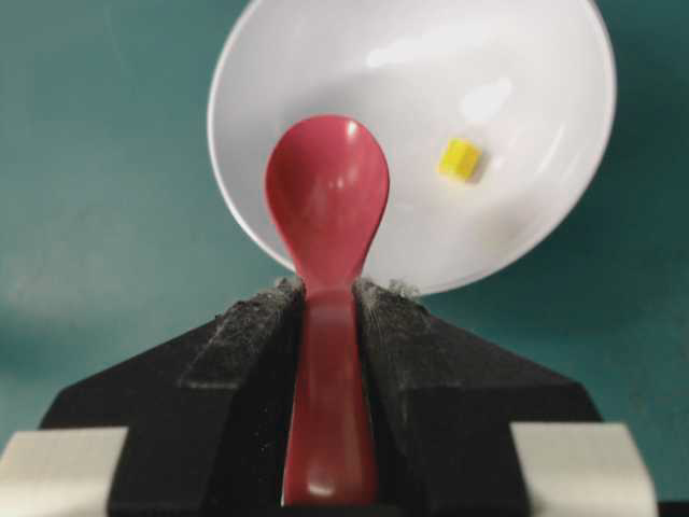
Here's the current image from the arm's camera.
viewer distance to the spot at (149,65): 382 mm
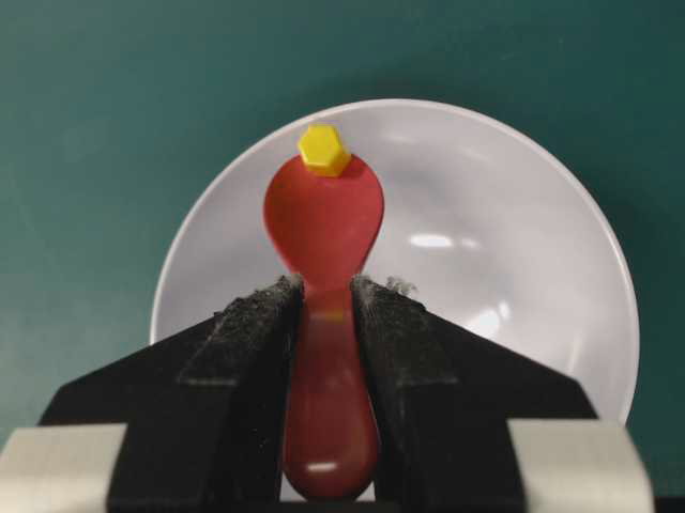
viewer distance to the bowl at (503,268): 259 mm
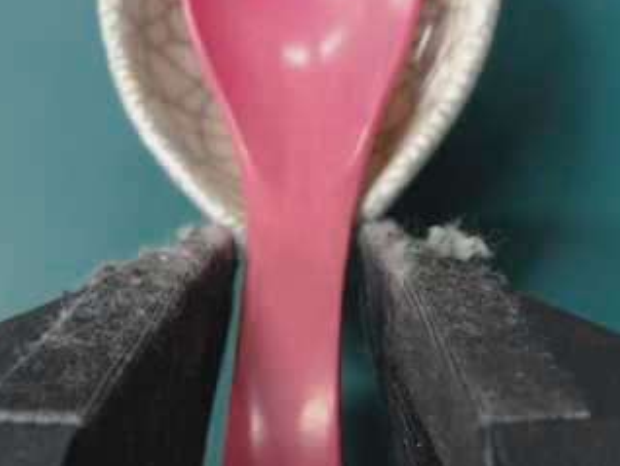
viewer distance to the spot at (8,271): 204 mm
